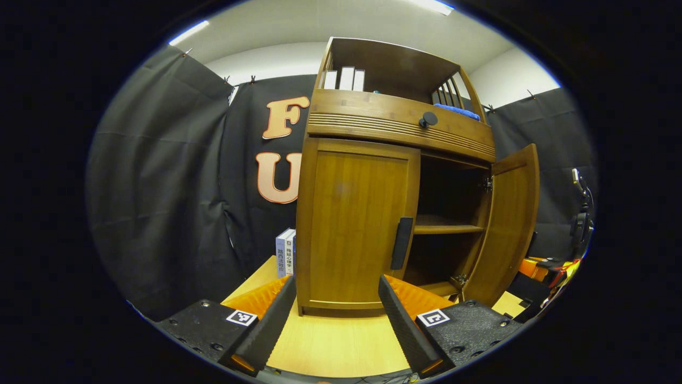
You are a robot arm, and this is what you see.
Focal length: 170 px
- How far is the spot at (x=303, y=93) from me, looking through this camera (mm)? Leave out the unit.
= 915
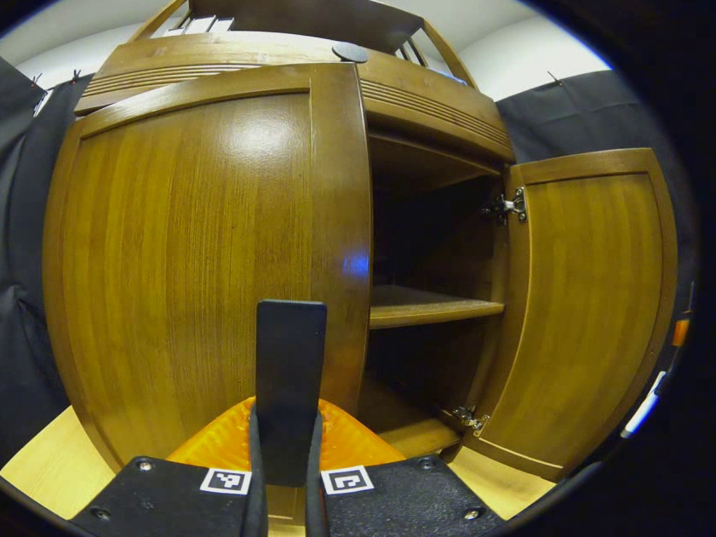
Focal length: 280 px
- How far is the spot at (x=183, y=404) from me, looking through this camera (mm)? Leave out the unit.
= 148
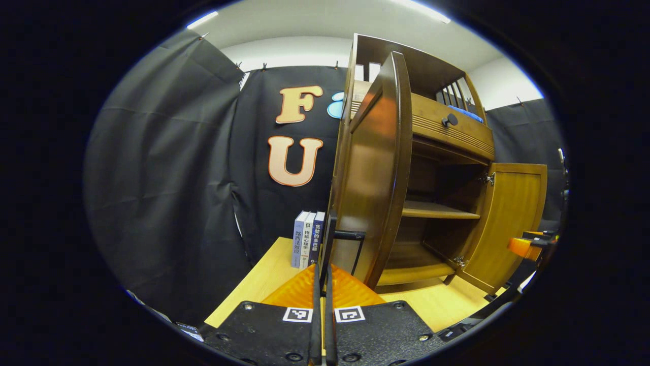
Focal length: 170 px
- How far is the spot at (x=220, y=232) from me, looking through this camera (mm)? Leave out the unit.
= 806
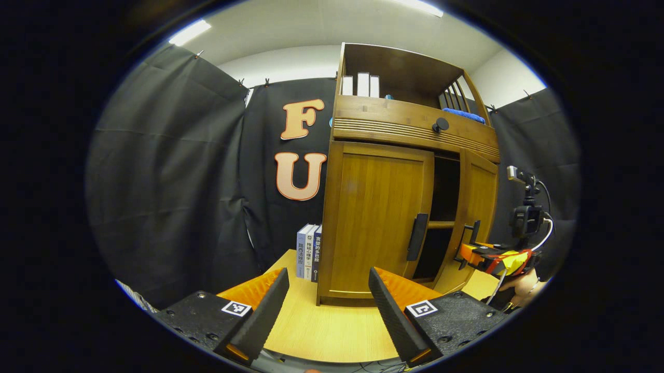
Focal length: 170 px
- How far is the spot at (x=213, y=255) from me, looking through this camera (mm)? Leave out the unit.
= 746
